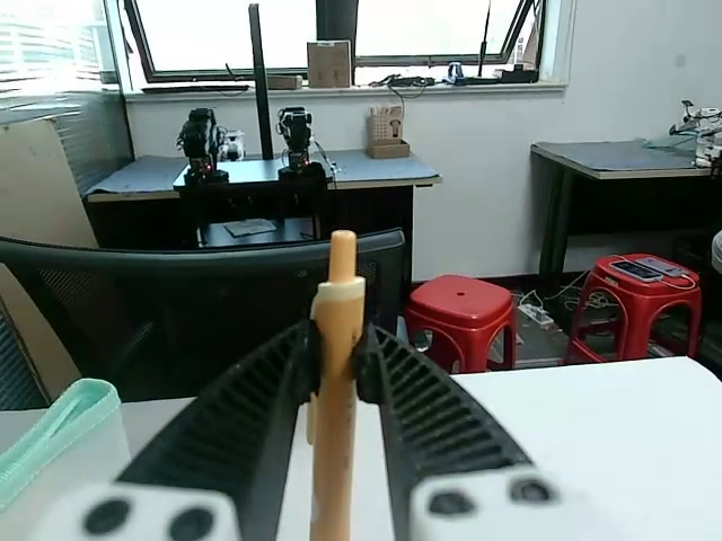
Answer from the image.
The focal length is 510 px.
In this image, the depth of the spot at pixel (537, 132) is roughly 2.17 m.
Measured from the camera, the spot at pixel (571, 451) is 0.53 m away.
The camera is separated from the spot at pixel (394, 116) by 2.03 m.
